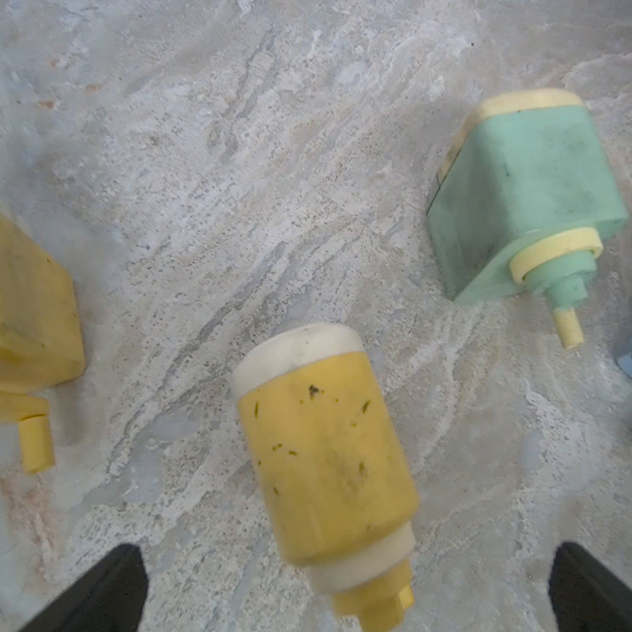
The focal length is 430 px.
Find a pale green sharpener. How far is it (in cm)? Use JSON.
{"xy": [525, 210], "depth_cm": 16.1}
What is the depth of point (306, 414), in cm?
12.0
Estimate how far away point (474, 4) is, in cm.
30.2
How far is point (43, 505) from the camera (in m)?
0.18
